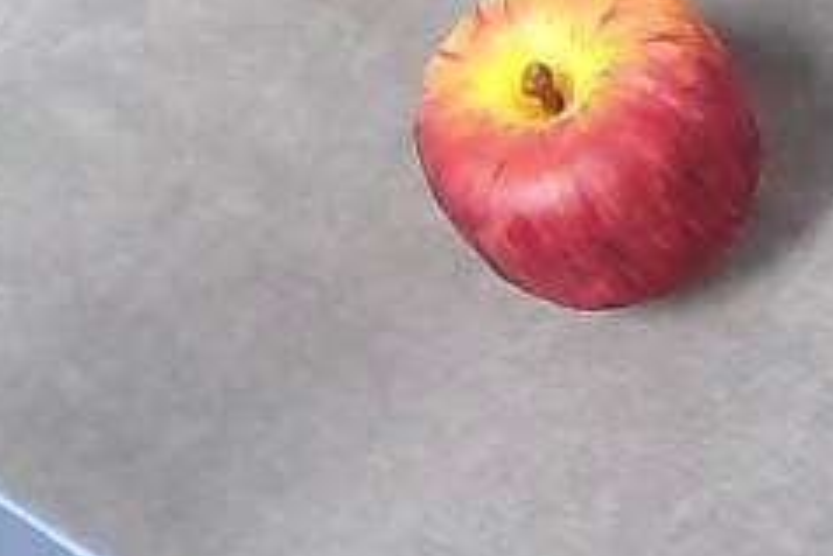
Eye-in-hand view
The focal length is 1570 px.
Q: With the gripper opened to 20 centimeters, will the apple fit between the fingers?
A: Yes.
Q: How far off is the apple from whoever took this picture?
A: Roughly 31.5 centimeters.
